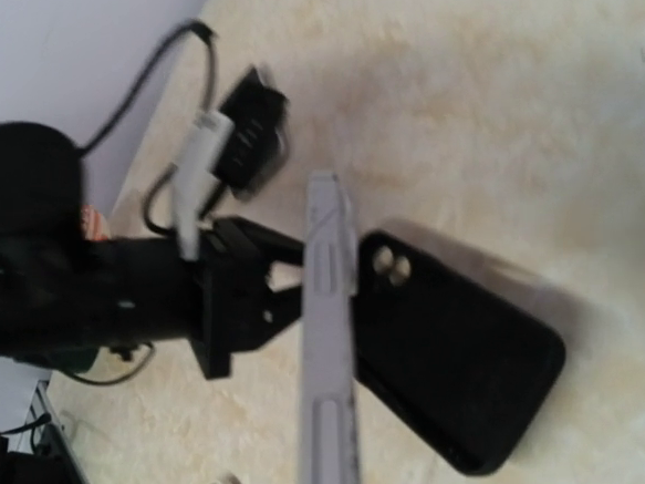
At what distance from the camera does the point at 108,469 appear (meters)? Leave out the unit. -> 0.528
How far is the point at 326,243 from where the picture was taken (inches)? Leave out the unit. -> 4.3
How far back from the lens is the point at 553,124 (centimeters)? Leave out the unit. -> 28.7
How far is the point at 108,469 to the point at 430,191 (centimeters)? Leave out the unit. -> 42.8
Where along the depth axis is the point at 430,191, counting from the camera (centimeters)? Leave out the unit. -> 33.7
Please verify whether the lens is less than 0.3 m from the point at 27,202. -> yes
